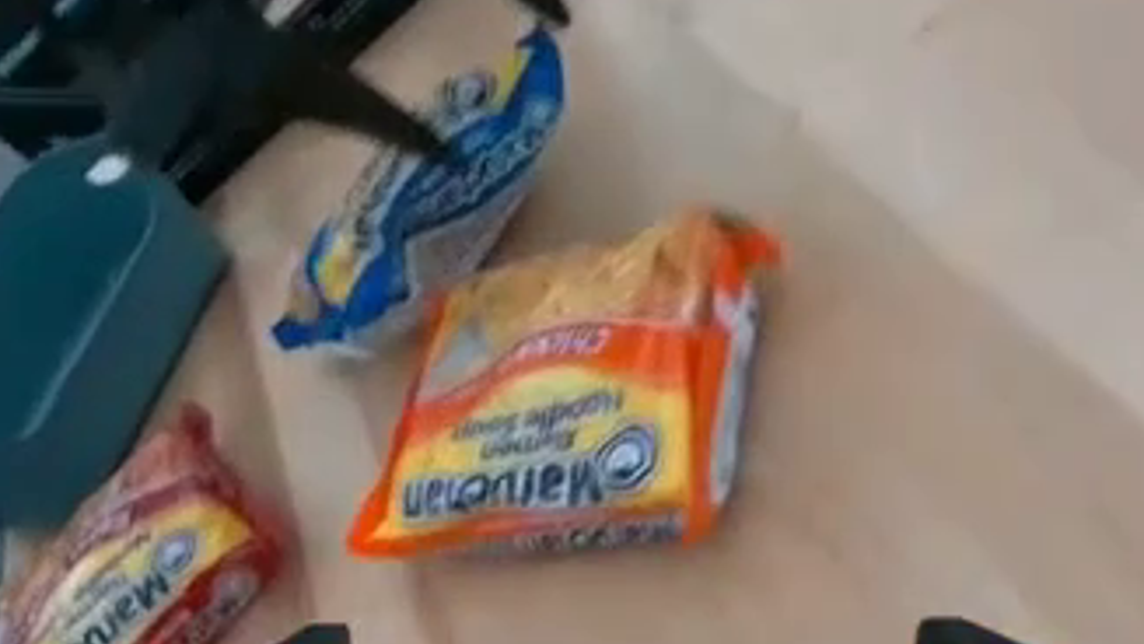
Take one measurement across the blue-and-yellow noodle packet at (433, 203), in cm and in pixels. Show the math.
Actual size ≈ 15.1 cm
Edges: (296, 349), (561, 70)
Size in the image = √((561 - 296)² + (349 - 70)²) = 385 px
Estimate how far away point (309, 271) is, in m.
0.421
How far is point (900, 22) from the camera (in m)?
0.378
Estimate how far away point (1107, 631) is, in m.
0.241
